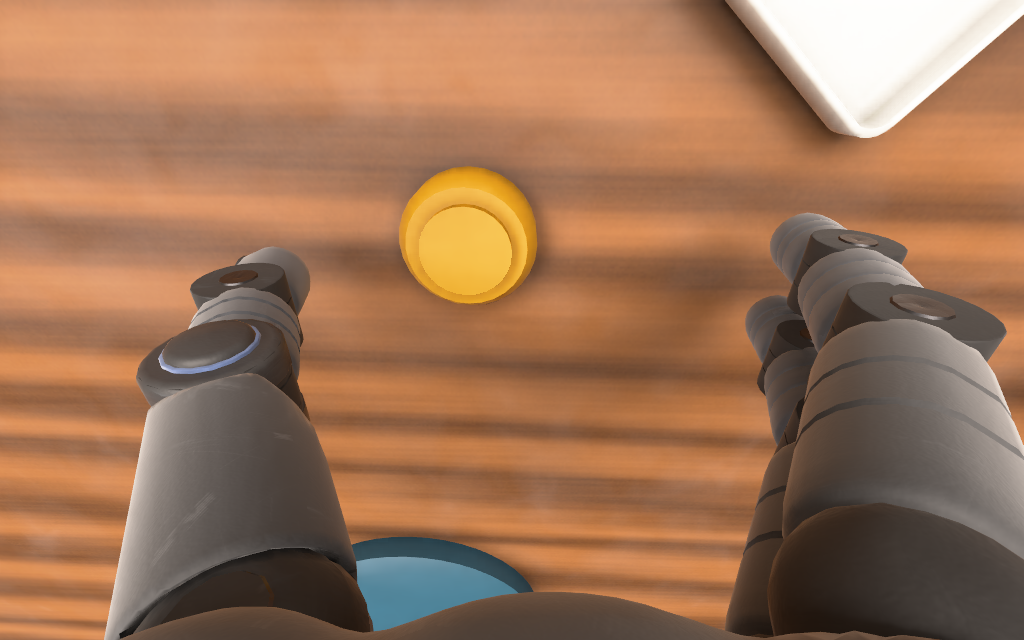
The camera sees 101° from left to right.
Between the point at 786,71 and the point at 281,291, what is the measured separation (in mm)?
178

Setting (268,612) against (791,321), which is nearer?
(268,612)

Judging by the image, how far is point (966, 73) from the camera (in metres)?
0.150

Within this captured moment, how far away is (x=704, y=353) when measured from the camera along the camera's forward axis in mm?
212

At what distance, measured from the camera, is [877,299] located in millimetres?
83

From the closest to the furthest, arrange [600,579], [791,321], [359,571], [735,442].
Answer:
1. [791,321]
2. [735,442]
3. [359,571]
4. [600,579]

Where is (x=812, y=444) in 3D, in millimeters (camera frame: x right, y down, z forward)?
(42, 17, 60)

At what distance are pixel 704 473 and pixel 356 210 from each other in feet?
0.782

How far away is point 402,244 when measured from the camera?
17.1 centimetres

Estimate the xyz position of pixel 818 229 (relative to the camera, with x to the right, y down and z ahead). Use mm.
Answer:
(90, -27, 126)

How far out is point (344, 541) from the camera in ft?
0.208

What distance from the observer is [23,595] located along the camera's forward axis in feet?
1.124

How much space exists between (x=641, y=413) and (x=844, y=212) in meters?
0.129

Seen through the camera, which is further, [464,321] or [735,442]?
[735,442]

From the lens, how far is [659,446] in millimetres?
244

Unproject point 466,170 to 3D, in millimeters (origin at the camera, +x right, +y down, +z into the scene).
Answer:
(-17, -57, 162)

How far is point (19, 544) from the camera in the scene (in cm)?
30.7

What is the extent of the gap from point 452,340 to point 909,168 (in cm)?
20.2

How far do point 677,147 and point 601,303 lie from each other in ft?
0.235

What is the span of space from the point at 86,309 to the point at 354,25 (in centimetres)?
18.9

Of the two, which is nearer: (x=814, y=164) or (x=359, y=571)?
(x=814, y=164)

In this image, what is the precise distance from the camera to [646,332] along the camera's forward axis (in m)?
0.206

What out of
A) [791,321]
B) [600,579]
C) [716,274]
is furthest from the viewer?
[600,579]
